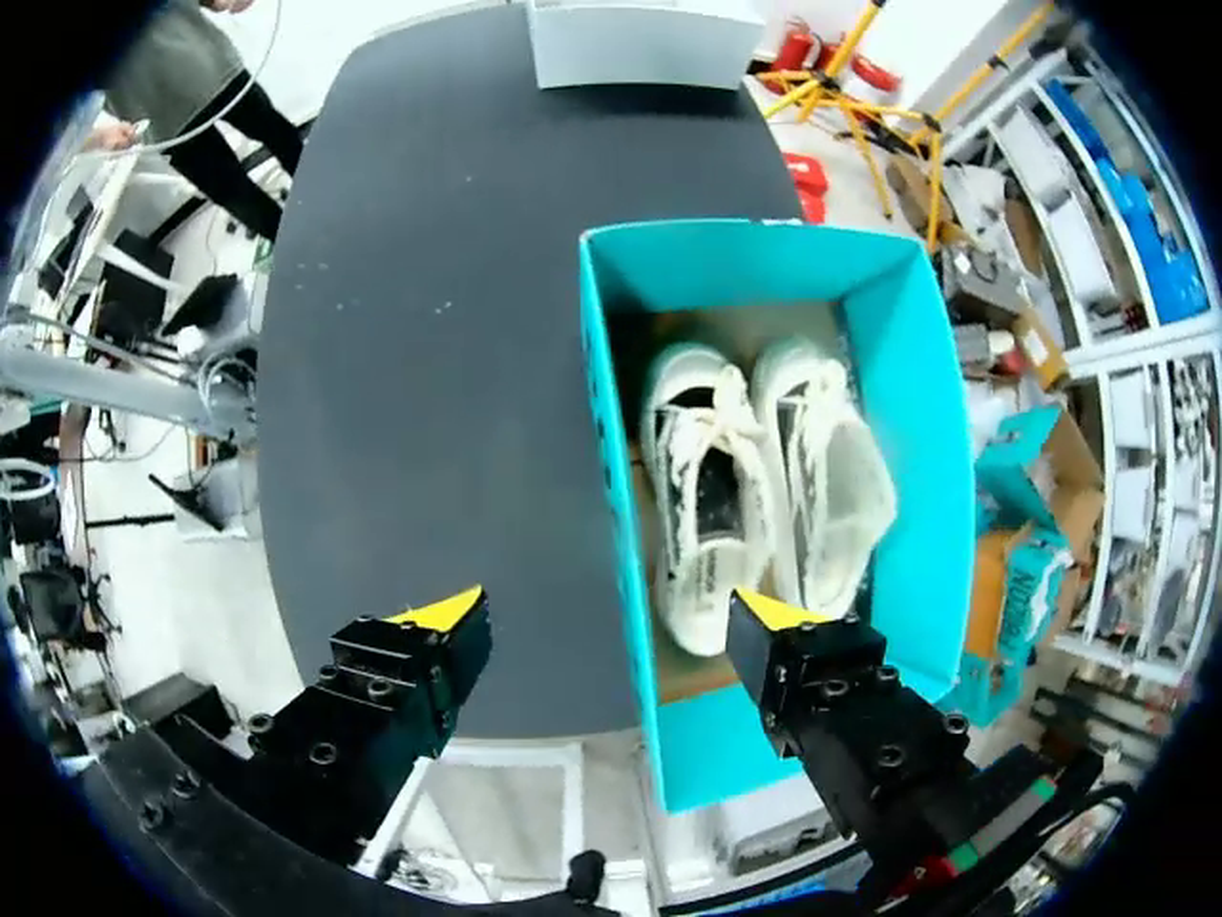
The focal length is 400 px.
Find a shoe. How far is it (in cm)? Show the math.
Location: (701, 434)
Endpoints: (658, 504), (768, 493)
Apparent span = sqrt((768 - 658)^2 + (504 - 493)^2) = 111 px
Real span: about 8.2 cm
Distance = focal length * real span / apparent span = 400 * 8.2 / 111 = 29.5 cm
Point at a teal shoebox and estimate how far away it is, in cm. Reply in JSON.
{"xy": [663, 272], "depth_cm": 27.7}
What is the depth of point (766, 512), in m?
0.28
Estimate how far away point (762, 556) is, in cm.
28.2
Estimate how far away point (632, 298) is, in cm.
32.0
